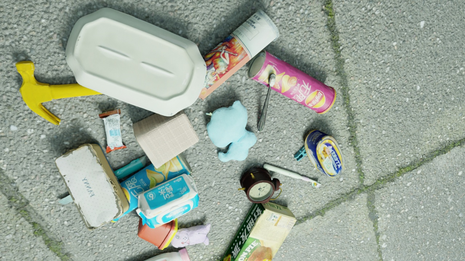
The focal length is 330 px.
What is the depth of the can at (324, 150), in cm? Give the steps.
Edge pixels: (311, 130), (336, 177)
Real size parallel to the image plane ≈ 14.0 cm
Size in the image = √((336 - 311)² + (177 - 130)²) = 53 px
Depth = focal length × real size / size in the image = 330 × 14.0 / 53 = 87.2 cm
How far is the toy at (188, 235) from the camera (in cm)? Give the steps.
Edge pixels: (170, 242), (208, 239)
Real size parallel to the image plane ≈ 10.1 cm
Size in the image = √((208 - 170)² + (242 - 239)²) = 38 px
Depth = focal length × real size / size in the image = 330 × 10.1 / 38 = 87.7 cm
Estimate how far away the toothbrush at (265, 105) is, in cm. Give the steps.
Edge pixels: (273, 73), (259, 130)
Real size parallel to the image plane ≈ 13.4 cm
Size in the image = √((273 - 259)² + (130 - 73)²) = 59 px
Depth = focal length × real size / size in the image = 330 × 13.4 / 59 = 74.9 cm
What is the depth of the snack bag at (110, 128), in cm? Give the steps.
Edge pixels: (109, 110), (117, 149)
Real size parallel to the image plane ≈ 8.5 cm
Size in the image = √((117 - 109)² + (149 - 110)²) = 40 px
Depth = focal length × real size / size in the image = 330 × 8.5 / 40 = 70.1 cm
